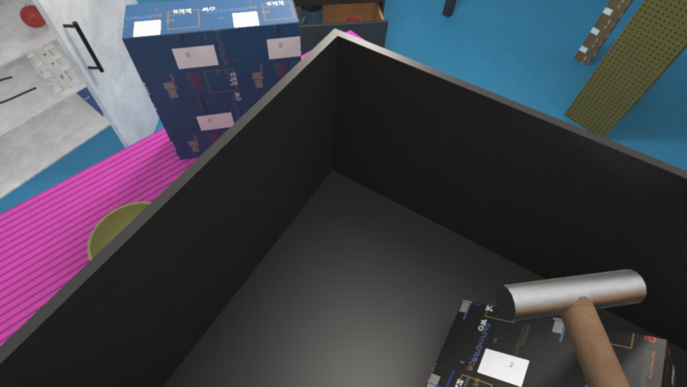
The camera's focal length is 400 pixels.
Input: In three-dimensional space, how far apart are the hammer @ column 578, row 314 and the spot at pixel column 405, row 358? Use a full sentence.
Output: The 3D distance between the hammer @ column 578, row 314 and the spot at pixel column 405, row 358 comes to 19.5 cm.
Input: I want to know how far the box @ column 209, row 61 is from the spot at pixel column 637, row 90. Use a full sentence.
Output: A straight line from the box @ column 209, row 61 to the spot at pixel column 637, row 90 would be 146.5 cm long.
Input: Depth of the hammer @ column 578, row 314 from the viewer? Use a full sentence.
Output: From the look of it, the hammer @ column 578, row 314 is 29.3 cm from the camera.
Input: What distance separates the box @ column 209, row 61 from the camera? Use a full sentence.
Output: The box @ column 209, row 61 sits 44.8 cm from the camera.
Input: Let me know how far beyond the spot at pixel column 287, row 365 the spot at pixel column 85, row 18 sits along the viewing direction. Use a full sentence.
Output: From the viewpoint, the spot at pixel column 85, row 18 is farther than the spot at pixel column 287, row 365 by approximately 60.2 cm.
